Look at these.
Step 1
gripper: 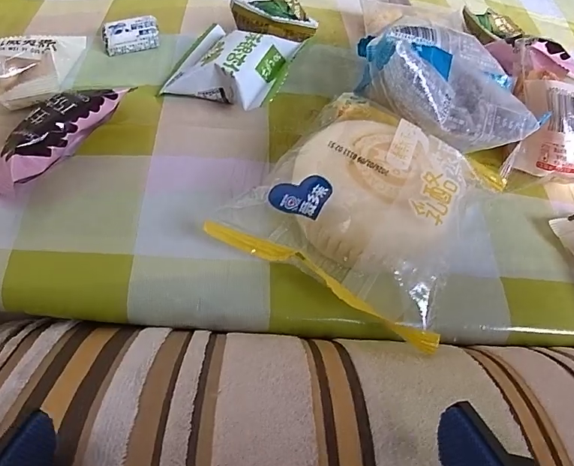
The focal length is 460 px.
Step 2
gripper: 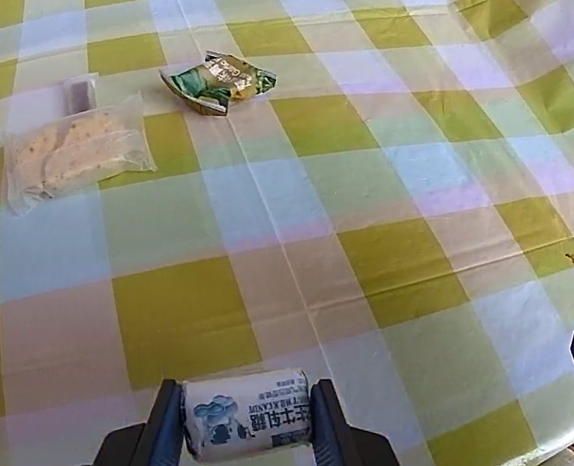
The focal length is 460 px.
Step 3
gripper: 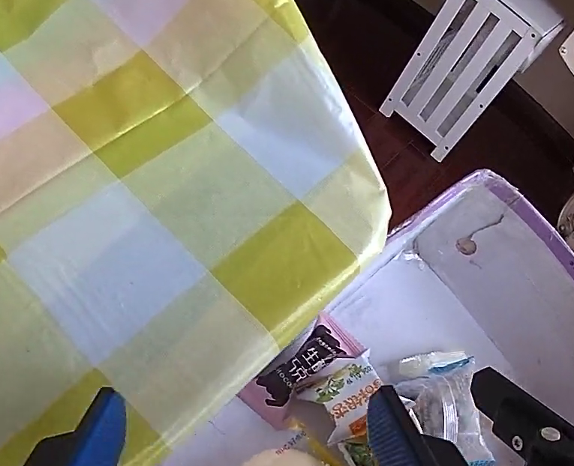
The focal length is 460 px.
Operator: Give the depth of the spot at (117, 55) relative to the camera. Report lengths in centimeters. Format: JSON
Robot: {"answer_cm": 21.2}
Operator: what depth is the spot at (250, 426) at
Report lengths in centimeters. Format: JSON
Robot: {"answer_cm": 28.0}
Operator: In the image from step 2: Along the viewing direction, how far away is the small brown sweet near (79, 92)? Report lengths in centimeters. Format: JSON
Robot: {"answer_cm": 26.0}
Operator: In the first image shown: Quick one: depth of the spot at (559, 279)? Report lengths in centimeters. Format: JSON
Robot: {"answer_cm": 21.6}
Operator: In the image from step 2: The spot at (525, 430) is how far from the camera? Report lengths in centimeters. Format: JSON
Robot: {"answer_cm": 18.6}
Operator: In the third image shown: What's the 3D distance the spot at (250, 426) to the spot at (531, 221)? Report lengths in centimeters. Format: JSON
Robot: {"answer_cm": 24.8}
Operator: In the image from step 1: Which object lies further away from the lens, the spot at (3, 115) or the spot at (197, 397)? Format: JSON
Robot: {"answer": "spot at (3, 115)"}
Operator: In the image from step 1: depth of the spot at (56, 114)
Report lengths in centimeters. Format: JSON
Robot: {"answer_cm": 19.3}
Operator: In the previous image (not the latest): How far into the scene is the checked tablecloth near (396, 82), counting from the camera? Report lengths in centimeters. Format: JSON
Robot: {"answer_cm": 33.5}
